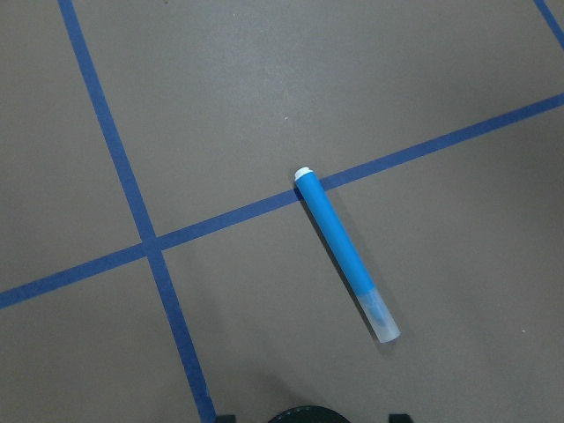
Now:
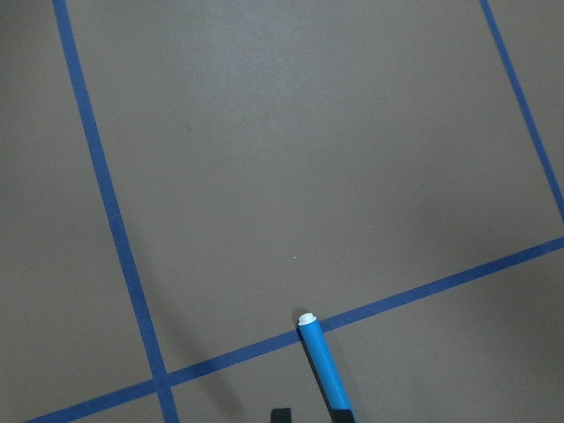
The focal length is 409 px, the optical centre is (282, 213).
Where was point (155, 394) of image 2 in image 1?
[145, 258]
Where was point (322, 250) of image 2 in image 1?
[312, 112]
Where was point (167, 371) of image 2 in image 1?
[157, 235]
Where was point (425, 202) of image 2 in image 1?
[415, 64]
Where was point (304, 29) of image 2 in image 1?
out of view
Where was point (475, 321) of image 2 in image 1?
[485, 175]
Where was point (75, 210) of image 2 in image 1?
[51, 83]
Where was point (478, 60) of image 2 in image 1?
out of view
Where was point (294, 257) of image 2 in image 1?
[284, 120]
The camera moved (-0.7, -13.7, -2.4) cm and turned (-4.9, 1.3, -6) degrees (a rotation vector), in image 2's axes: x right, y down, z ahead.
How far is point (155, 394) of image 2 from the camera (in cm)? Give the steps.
Same point in image 1: (145, 258)
Lens distortion: small
Without the rotation = (145, 258) rotated by (4.9, -1.3, 6) degrees = (133, 208)
Shift in y = 208 - 394 = -186 px
Pixels from centre = 208 - 213 = -5 px
Depth = (focal length × move down - pixels from centre × move ahead) / shift = (409 × (-13.7) - (-5) × (-2.4)) / (-186) = (-5603.3 - 12) / (-186) = -5615.3 / (-186) = 30.2 cm
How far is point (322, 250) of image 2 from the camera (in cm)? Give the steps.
Same point in image 1: (312, 112)
Lens distortion: small
Without the rotation = (312, 112) rotated by (4.9, -1.3, 6) degrees = (316, 78)
Shift in y = 78 - 250 = -172 px
Pixels from centre = 78 - 213 = -135 px
Depth = (focal length × move down - pixels from centre × move ahead) / shift = (409 × (-13.7) - (-135) × (-2.4)) / (-172) = (-5603.3 - 324) / (-172) = -5927.3 / (-172) = 34.5 cm
